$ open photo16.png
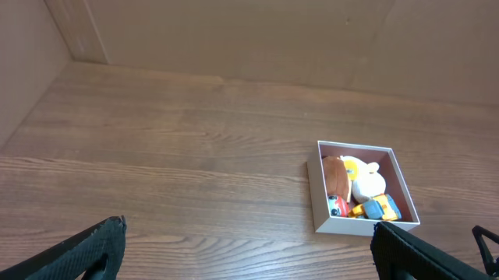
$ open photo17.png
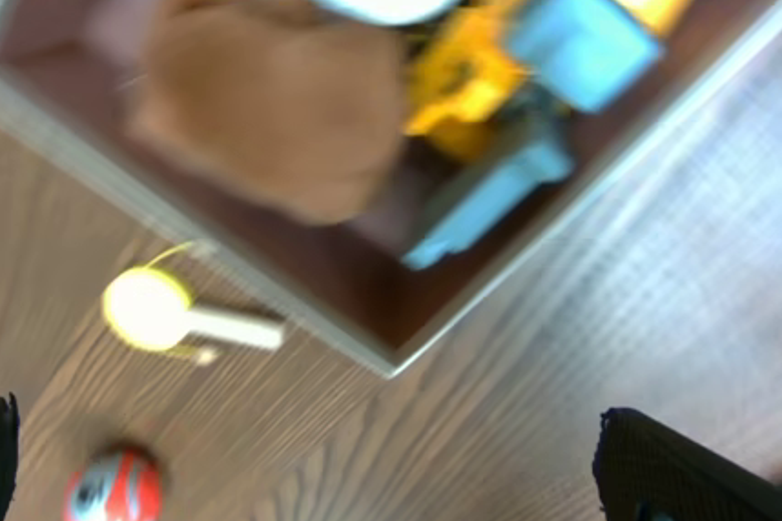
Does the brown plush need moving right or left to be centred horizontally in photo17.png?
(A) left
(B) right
(B) right
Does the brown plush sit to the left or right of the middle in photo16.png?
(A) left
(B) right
(B) right
